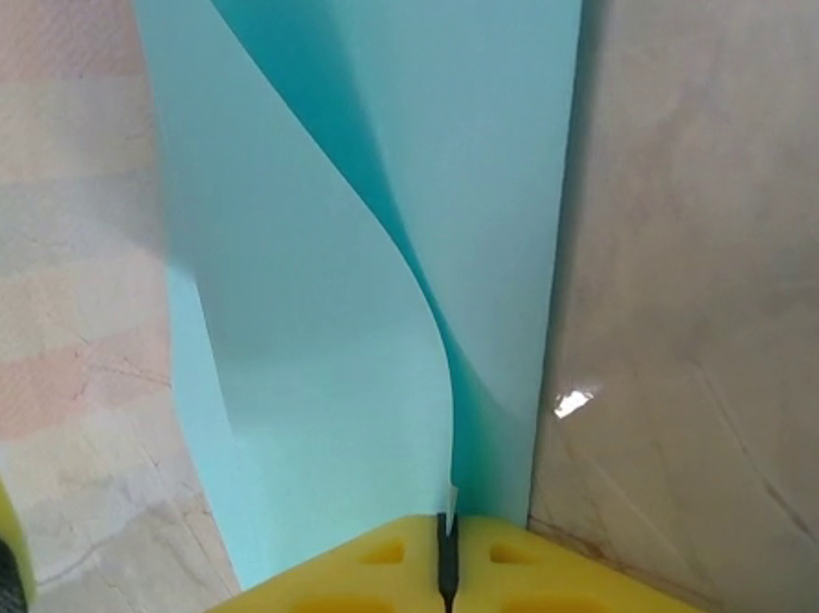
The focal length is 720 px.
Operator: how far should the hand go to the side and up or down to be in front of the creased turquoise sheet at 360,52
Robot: 1 centimeter left, 6 centimeters up
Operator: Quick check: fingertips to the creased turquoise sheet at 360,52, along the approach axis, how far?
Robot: 2 centimeters
